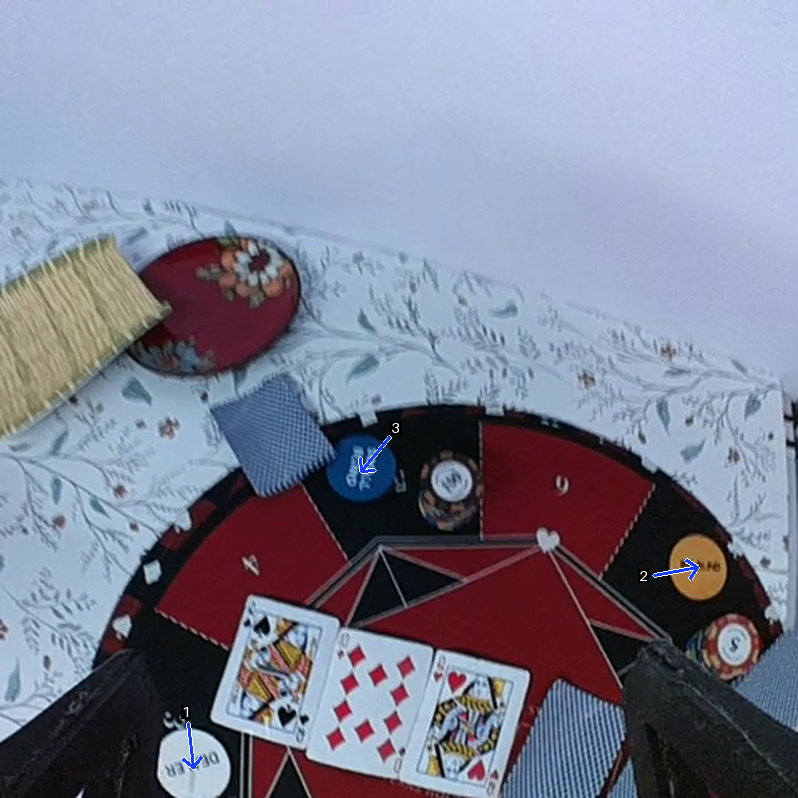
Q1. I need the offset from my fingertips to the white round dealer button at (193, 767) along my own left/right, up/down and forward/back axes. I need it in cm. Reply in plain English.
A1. The white round dealer button at (193, 767) is 11.4 cm left, 22.9 cm down and 9.2 cm forward.

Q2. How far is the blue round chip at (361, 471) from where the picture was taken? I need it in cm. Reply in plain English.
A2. Maybe 38.3 cm.

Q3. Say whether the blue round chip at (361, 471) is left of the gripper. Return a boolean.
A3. True

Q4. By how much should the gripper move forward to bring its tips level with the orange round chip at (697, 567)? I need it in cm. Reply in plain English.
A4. The orange round chip at (697, 567): 20.1 cm.

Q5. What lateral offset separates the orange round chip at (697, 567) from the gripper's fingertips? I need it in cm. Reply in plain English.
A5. Close to 22.2 cm right.

